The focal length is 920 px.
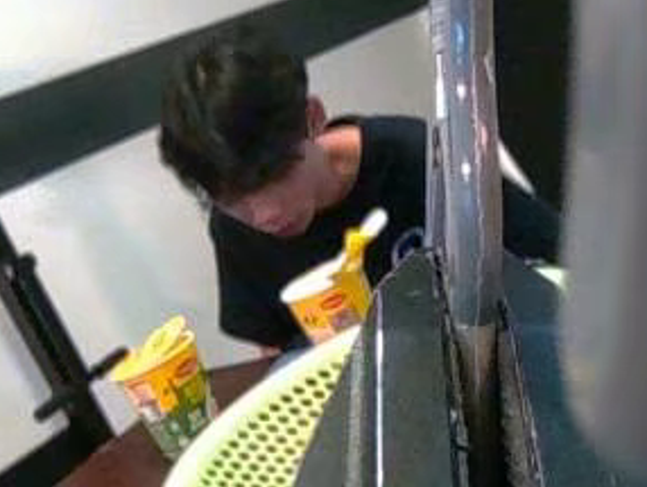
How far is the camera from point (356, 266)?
2.952 ft

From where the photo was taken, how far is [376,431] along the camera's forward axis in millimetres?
77

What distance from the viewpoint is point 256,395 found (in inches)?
27.62

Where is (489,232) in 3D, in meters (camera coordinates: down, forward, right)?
(-0.001, 0.085, 0.016)

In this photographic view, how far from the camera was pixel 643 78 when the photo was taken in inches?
2.54

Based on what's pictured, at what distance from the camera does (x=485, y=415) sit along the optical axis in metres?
0.082

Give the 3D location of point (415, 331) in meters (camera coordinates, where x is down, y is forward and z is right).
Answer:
(0.008, 0.086, 0.009)

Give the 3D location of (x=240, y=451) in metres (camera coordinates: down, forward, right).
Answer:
(0.143, 0.656, -0.056)

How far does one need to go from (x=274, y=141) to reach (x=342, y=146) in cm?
15.3

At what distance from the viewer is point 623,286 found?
0.073 meters

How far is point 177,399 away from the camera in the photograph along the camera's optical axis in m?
0.904

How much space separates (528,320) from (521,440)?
0.012 metres

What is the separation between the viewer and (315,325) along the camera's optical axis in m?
0.905

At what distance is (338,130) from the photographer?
1.134 metres
